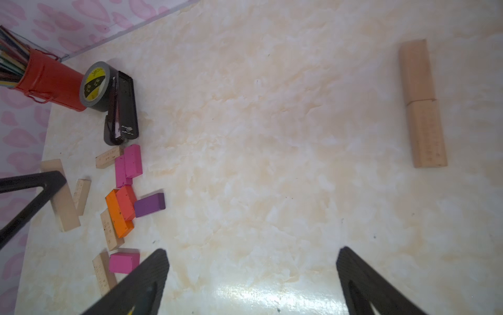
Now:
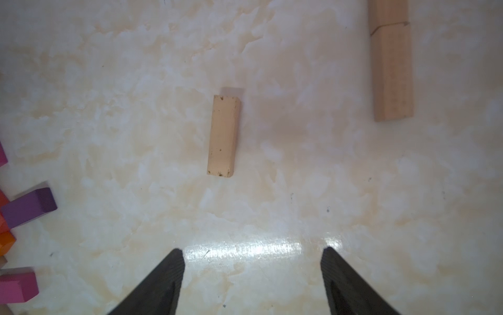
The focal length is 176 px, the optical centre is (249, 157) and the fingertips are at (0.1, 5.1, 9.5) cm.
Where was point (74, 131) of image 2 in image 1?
[187, 157]
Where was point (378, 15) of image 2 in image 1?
[410, 93]
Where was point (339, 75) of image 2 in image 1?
[381, 132]
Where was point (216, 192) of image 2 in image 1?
[280, 210]
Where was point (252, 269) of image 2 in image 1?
[305, 280]
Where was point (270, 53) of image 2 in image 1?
[327, 115]
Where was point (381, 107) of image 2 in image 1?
[418, 157]
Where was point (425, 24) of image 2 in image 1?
[452, 100]
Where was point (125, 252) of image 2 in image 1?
[206, 248]
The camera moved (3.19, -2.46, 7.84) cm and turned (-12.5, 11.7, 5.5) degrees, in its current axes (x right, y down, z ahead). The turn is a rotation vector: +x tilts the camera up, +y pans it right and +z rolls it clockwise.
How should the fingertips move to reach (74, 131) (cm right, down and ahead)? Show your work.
Same point in image 1: (187, 157)
Lens distortion: small
With the camera's turn undone = (187, 157) rotated by (12.5, -11.7, -5.5) degrees = (139, 125)
Disparity in x = 139 − 74 = 65 px
Pixels from centre = 139 − 249 = -110 px
Depth = (focal length × move right − pixels from centre × move ahead) ÷ disparity = (176 × 3.19 − (-110) × 7.84) ÷ 65 = (561.44 − (-862.4)) ÷ 65 = 1423.84 ÷ 65 = 21.9 cm
Right of the camera ≈ -21.8 cm
Down from the camera ≈ -3.0 cm
Offset = (right, down, depth) − fingertips = (-21.8, -3.0, 21.9) − (0.1, 5.1, 9.5) = (-21.9, -8.1, 12.4) cm
Between the fingers? no
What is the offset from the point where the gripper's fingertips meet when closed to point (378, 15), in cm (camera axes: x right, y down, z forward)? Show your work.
Same point in image 1: (410, 93)
Lens distortion: small, but non-square pixels can throw off triangulation
Depth by eye ≈ 15.3 cm
Right of the camera ≈ 11.3 cm
Down from the camera ≈ -11.6 cm
Offset = (right, down, depth) − fingertips = (11.3, -11.6, 15.3) − (0.1, 5.1, 9.5) = (11.2, -16.7, 5.8) cm
Between the fingers? no
